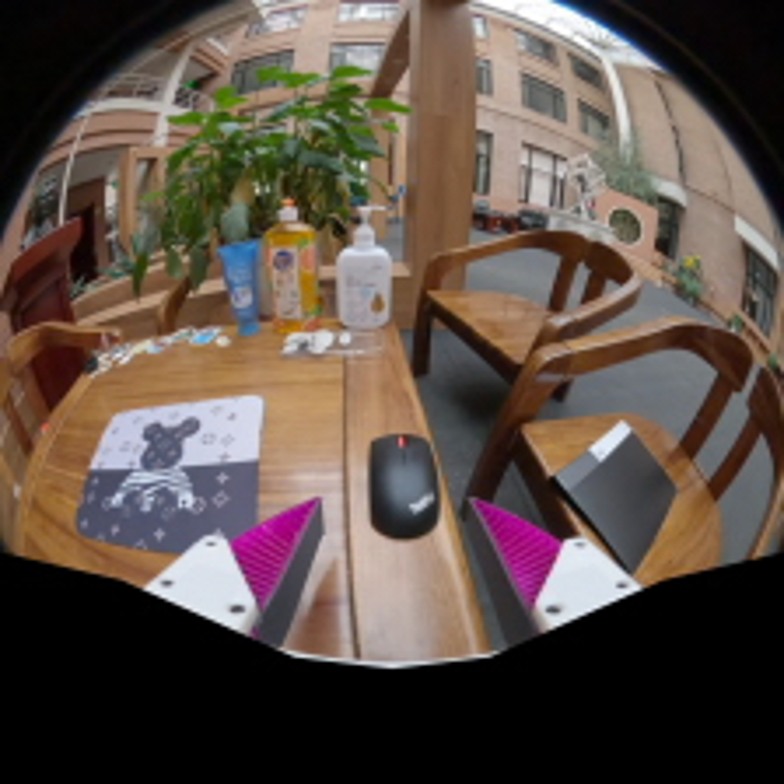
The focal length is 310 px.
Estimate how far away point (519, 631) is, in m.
0.07
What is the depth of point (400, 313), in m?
1.65
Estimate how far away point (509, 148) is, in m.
5.21
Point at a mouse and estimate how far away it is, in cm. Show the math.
Position in the image: (404, 477)
Opposite edges: (369, 486), (435, 486)
Apparent size = 435 − 369 = 66 px
Physical size ≈ 5.2 cm
Depth = focal length × physical size / apparent size = 310 × 5.2 / 66 = 24.4 cm
